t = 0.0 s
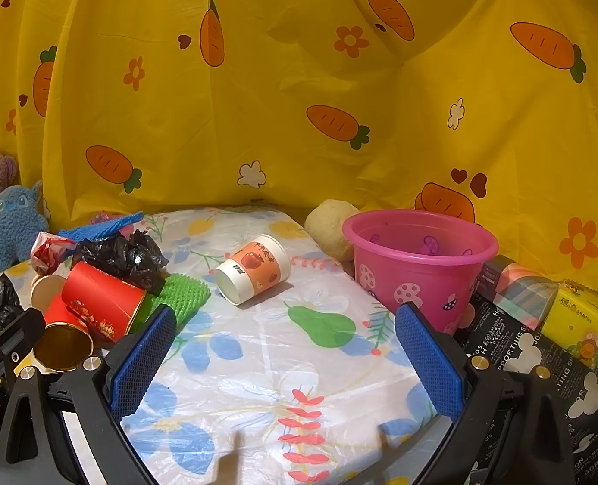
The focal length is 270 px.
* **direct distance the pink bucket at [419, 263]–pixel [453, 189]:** 33.3 centimetres
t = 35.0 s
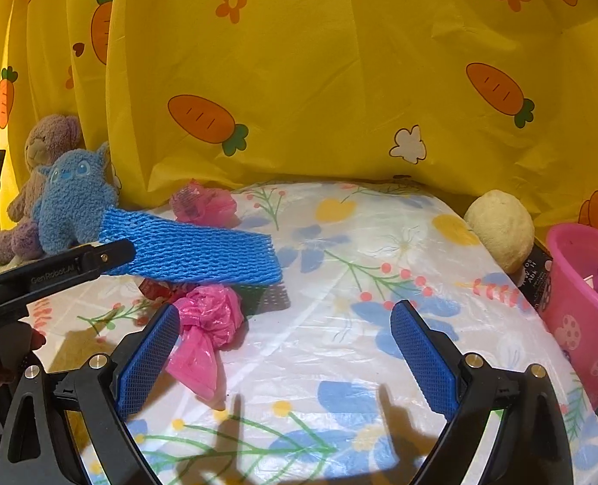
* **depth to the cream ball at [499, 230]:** 32.4 centimetres
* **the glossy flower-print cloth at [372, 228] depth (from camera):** 34.4 centimetres
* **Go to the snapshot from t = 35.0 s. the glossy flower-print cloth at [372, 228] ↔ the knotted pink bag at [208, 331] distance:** 24.3 centimetres
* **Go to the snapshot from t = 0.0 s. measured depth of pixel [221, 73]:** 41.8 centimetres
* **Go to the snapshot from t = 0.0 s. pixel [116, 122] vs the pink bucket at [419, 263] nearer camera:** the pink bucket at [419, 263]
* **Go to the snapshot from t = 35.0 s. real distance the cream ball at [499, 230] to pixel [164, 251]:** 44.2 centimetres
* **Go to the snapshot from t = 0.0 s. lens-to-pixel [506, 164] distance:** 37.6 centimetres
